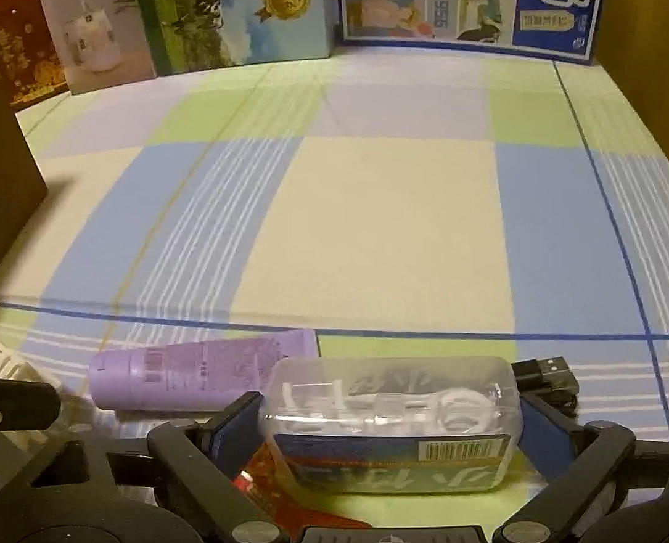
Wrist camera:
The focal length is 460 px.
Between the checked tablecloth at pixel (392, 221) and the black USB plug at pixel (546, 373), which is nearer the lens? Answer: the black USB plug
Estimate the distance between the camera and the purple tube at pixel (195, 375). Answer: about 19.2cm
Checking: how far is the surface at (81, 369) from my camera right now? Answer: about 22.2cm
